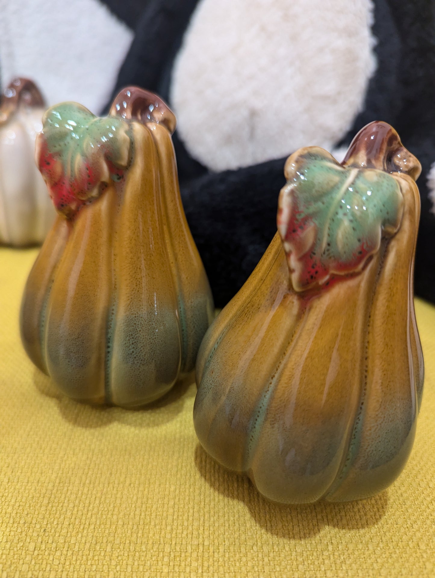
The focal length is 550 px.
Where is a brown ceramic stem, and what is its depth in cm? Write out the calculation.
Position in the image: (381, 151)
Endpoints: (352, 141), (420, 165)
Apparent size = √((420 - 352)² + (165 - 141)²) = 72 px
True size ≈ 2.0 cm
Depth = focal length × true size / apparent size = 550 × 2.0 / 72 = 15.3 cm
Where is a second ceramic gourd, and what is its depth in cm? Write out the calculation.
Position in the image: (323, 333)
Endpoints: (283, 501), (375, 122)
Apparent size = √((375 - 283)² + (501 - 122)²) = 390 px
True size ≈ 10.1 cm
Depth = focal length × true size / apparent size = 550 × 10.1 / 390 = 14.2 cm
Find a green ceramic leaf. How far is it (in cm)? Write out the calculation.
Position in the image: (333, 216)
Endpoints: (295, 289), (357, 169)
Apparent size = √((357 - 295)² + (289 - 169)²) = 135 px
True size ≈ 3.3 cm
Depth = focal length × true size / apparent size = 550 × 3.3 / 135 = 13.4 cm
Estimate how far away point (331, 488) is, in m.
0.153
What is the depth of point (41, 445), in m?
0.185
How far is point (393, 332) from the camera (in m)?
0.143
